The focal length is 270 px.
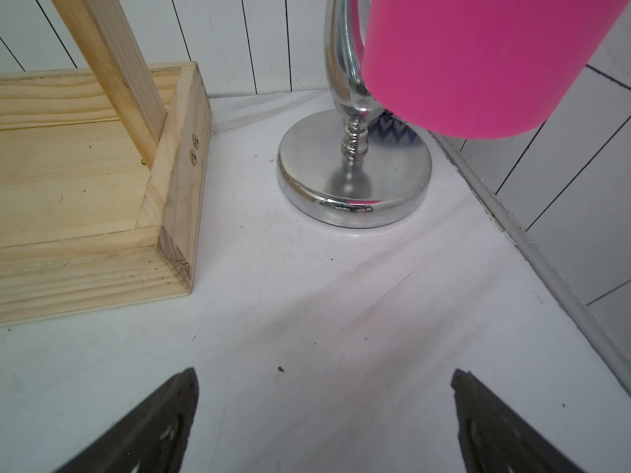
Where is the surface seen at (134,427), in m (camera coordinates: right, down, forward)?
(-0.047, 0.046, 0.070)

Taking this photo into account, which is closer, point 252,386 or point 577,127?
point 252,386

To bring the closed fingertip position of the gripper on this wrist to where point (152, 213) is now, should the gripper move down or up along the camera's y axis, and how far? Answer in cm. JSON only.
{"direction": "up", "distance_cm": 6.4}

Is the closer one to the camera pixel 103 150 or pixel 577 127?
pixel 577 127

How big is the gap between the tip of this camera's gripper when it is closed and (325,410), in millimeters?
63

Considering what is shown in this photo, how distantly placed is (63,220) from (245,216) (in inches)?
5.70

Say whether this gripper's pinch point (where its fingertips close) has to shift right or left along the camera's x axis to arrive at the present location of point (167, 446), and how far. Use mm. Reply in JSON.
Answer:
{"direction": "left", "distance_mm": 50}

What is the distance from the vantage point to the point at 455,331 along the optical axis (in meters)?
0.170

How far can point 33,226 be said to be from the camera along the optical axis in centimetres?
21.9

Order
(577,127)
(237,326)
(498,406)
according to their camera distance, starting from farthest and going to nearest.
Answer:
(577,127), (237,326), (498,406)

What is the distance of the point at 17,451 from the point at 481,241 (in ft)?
1.020

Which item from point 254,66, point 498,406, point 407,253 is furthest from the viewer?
point 254,66

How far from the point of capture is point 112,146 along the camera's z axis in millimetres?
278

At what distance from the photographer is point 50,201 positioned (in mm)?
235

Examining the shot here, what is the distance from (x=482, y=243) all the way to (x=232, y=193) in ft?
0.720

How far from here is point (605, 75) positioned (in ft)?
0.695

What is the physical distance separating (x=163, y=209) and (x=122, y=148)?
165 mm

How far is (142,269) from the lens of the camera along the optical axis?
0.514 ft

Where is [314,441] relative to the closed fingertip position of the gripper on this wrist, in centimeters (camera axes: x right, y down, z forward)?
(-0.4, 4.8, 4.2)

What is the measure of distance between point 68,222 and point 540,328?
1.179ft

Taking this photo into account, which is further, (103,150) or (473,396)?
(103,150)

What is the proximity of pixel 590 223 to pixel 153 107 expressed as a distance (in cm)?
37.4

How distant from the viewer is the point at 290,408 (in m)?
0.146

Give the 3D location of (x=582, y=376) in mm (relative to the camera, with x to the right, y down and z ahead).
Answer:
(161, 78, 153)

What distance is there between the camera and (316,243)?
8.37 inches

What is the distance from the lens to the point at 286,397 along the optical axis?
14.9cm

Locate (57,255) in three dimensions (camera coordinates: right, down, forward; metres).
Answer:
(-0.135, 0.009, 0.144)
